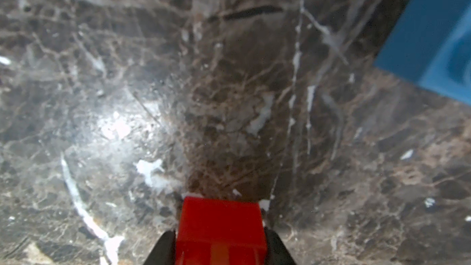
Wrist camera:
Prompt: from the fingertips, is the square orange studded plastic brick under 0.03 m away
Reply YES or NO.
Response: YES.

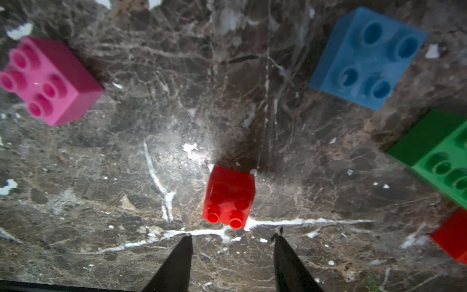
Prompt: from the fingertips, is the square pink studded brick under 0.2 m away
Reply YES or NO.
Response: YES.

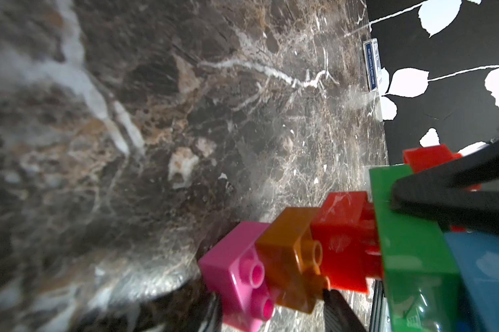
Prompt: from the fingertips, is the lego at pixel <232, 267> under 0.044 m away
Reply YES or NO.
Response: YES.

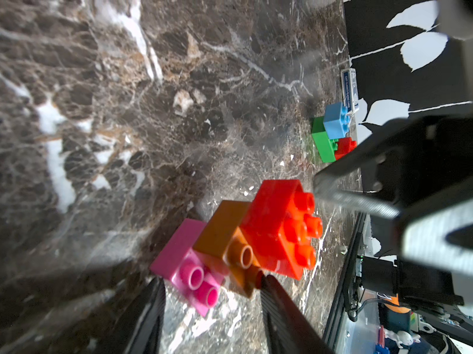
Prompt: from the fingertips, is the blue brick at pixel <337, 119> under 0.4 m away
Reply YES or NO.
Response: YES.

